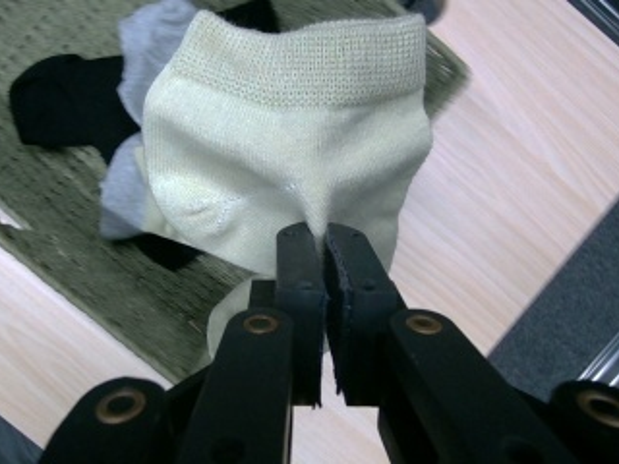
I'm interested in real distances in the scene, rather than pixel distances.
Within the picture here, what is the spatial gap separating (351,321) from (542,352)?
3.866 feet

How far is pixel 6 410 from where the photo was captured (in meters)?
0.347

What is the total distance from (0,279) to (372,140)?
1.211ft

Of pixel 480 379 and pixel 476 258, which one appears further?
pixel 476 258

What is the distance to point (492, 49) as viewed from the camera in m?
0.378

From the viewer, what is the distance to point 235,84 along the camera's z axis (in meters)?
0.110

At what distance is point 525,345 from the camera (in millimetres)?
1069

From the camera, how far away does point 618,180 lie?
39.4cm

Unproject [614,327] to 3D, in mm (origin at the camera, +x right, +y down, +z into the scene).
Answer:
(749, 237, 1088)

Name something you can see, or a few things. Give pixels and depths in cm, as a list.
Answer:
- cream sock (287, 165): 11.0 cm

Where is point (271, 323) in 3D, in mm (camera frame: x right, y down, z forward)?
(-7, 16, 72)

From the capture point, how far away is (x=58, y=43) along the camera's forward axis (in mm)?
339

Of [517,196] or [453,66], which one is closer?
[453,66]

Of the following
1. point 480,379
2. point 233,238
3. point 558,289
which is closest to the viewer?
point 480,379

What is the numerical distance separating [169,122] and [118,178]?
0.758ft

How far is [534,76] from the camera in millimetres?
383

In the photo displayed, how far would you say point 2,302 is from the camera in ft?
1.129

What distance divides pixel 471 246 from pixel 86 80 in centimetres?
35.4
